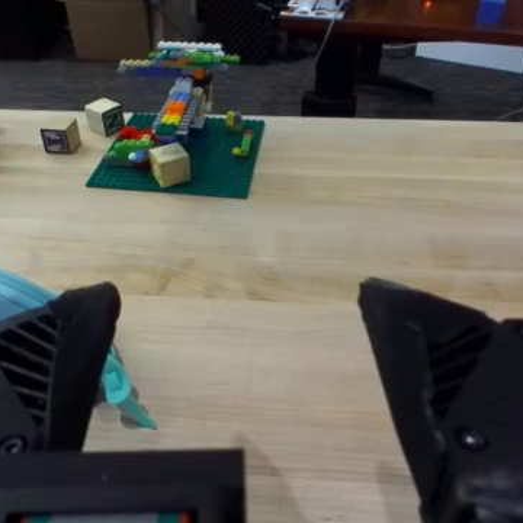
the small wooden block at [169, 159] physical width:
3.6cm
